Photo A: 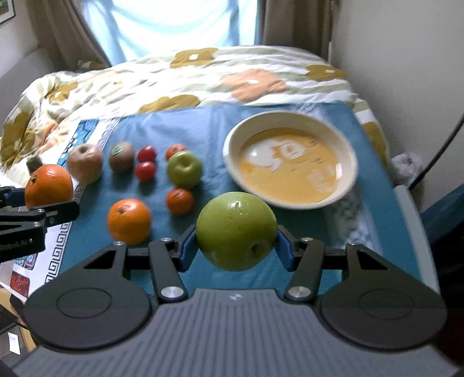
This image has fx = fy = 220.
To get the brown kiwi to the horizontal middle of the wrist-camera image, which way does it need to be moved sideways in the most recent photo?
right

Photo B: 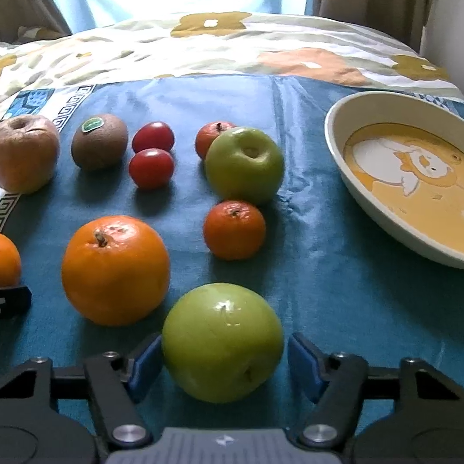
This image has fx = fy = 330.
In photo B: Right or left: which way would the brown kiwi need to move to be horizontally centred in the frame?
right

